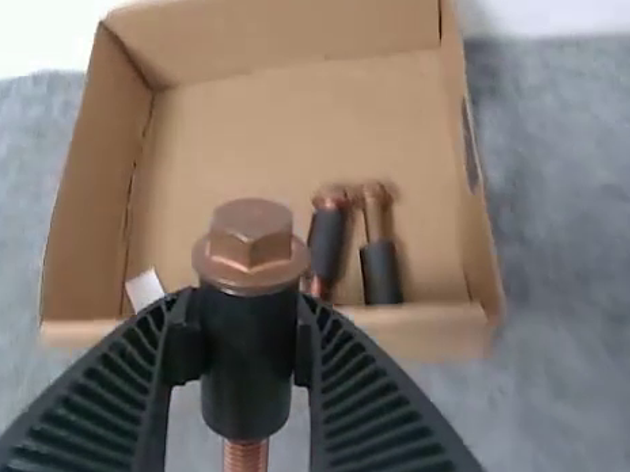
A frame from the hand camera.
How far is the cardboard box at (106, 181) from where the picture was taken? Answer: About 0.328 m.
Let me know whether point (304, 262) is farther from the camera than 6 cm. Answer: Yes.
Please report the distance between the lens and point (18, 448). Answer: About 0.083 m.
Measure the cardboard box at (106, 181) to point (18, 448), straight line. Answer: About 0.262 m.
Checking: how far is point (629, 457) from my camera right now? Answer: About 0.257 m.
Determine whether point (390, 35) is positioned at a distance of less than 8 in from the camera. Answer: No.
